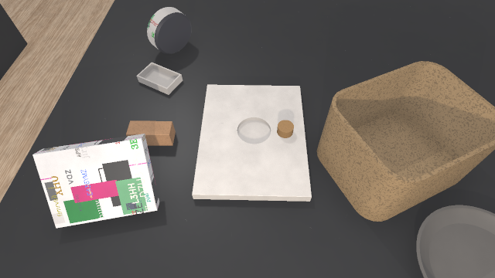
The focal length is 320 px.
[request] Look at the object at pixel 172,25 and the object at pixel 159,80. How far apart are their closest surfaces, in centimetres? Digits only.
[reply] 2.9
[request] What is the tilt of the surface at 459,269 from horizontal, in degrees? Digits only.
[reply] 0
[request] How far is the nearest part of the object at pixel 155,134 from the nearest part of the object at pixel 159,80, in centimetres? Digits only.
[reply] 8.5
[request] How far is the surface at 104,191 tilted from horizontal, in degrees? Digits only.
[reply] 51
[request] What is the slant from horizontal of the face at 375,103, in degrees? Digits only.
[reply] 90
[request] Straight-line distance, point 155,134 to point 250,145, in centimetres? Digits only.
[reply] 14.8
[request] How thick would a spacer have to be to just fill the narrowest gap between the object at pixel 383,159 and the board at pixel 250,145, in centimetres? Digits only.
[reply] 1.9
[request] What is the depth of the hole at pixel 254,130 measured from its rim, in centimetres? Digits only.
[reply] 0.7
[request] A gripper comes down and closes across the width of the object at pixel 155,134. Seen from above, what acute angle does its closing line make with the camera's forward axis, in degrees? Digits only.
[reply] 1
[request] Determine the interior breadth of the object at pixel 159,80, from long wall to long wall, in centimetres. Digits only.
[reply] 3.9
